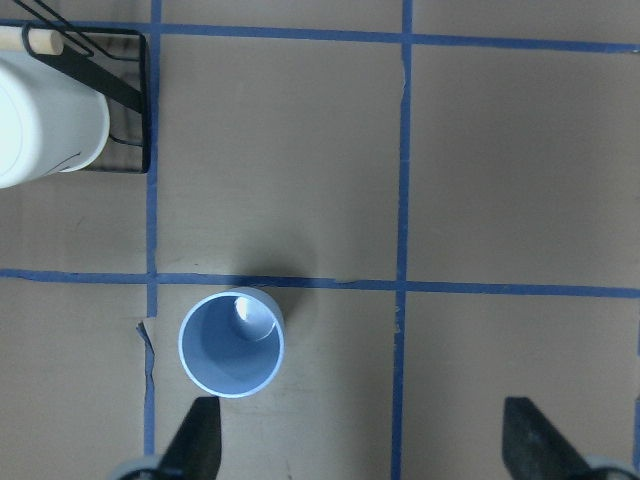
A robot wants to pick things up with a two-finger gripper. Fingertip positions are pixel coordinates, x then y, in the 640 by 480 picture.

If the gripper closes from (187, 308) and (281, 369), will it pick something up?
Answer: Yes

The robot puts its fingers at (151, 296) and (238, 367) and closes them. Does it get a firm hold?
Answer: No

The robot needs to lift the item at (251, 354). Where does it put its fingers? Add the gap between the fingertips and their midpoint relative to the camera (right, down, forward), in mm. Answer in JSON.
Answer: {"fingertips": [[188, 307], [283, 367]], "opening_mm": 90, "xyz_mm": [-71, 79, 372]}

